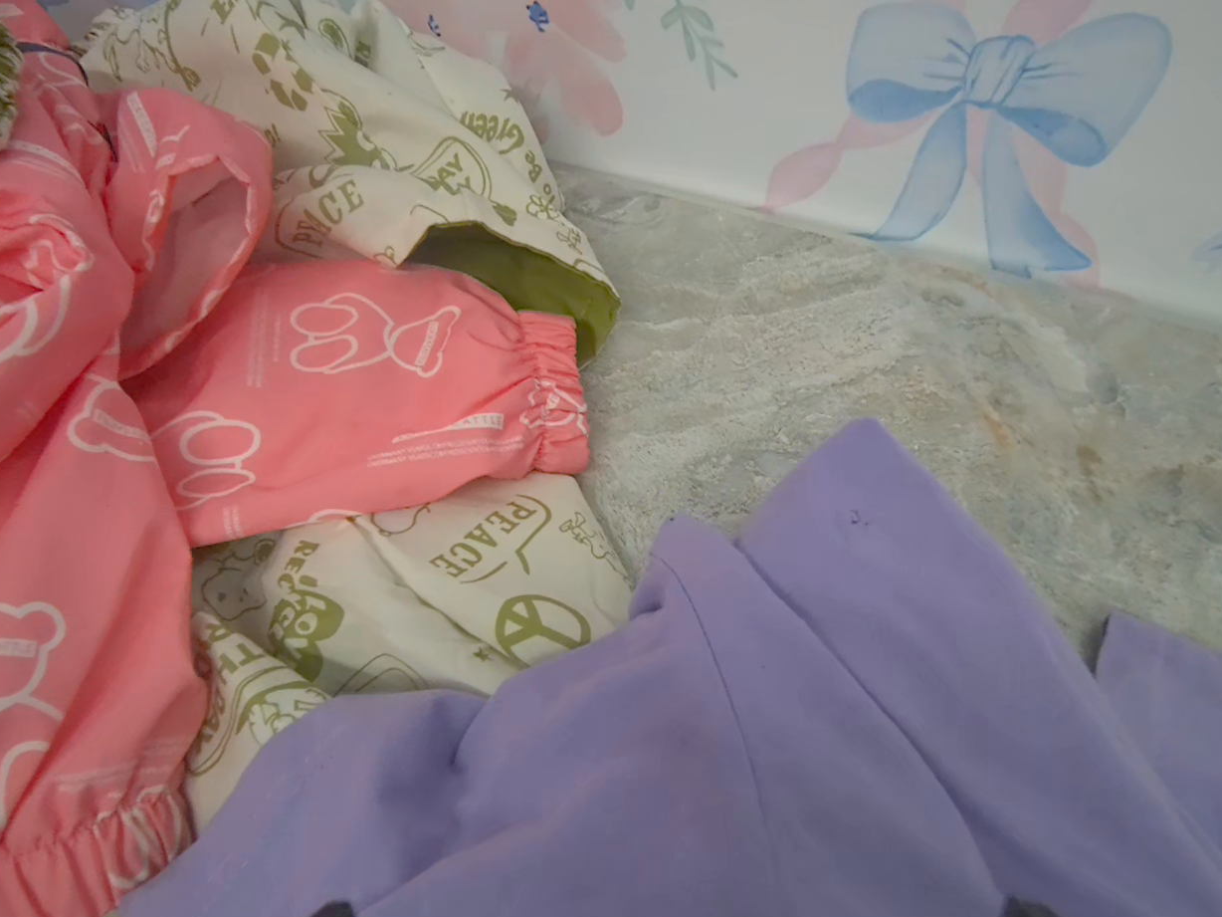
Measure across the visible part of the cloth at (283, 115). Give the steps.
Physical span ≈ 25.0 cm
Edges: (83, 51), (564, 206)
Span in the image = √((564 - 83)² + (206 - 51)²) = 505 px
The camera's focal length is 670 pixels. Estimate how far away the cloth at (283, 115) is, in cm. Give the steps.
Depth = focal length · physical span / span in the image = 670 · 25.0 / 505 = 33.2 cm
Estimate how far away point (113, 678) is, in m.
0.19
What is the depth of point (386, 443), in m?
0.24
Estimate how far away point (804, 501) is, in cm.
19.5
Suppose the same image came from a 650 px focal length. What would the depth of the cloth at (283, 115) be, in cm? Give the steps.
Depth = focal length · physical span / span in the image = 650 · 25.0 / 505 = 32.2 cm
